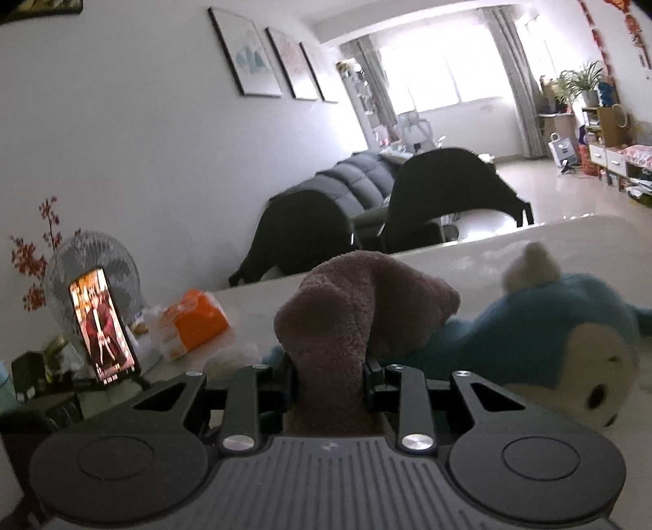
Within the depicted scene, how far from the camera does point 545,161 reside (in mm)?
3271

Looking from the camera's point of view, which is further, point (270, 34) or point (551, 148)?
point (551, 148)

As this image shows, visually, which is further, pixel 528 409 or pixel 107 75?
pixel 107 75

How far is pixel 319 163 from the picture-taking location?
222.5 centimetres

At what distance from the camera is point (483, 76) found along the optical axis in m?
3.344

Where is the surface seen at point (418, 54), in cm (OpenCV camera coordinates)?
(133.8, -343.6, 351.0)

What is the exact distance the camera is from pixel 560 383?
0.360 ft

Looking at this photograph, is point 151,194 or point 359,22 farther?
point 359,22

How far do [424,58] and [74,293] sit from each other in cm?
498.5

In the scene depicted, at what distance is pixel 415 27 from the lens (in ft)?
10.751

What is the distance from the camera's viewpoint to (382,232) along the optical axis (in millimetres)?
1080

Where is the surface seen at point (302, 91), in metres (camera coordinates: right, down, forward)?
(-0.223, -1.585, 2.160)

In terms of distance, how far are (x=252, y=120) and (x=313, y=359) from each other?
1747 mm

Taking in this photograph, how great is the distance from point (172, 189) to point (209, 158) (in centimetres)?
27.9

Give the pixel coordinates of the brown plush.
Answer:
[346, 318]

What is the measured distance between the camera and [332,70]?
3.069 meters

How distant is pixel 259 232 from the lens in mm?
1288

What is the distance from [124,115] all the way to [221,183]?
0.553m
